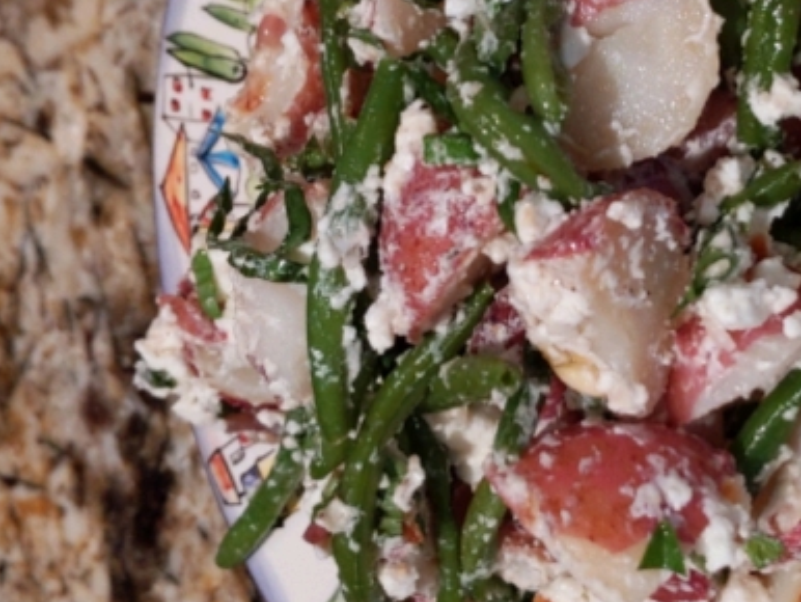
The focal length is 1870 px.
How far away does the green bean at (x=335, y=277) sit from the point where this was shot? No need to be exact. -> 36 centimeters.
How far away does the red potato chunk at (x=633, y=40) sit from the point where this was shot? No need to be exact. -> 34 centimeters.
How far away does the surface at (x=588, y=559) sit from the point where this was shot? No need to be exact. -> 35 centimeters.
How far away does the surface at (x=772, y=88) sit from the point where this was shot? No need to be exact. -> 34 centimeters.
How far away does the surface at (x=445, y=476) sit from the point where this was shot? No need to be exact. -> 38 centimeters.
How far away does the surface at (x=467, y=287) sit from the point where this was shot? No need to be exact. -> 36 centimeters.
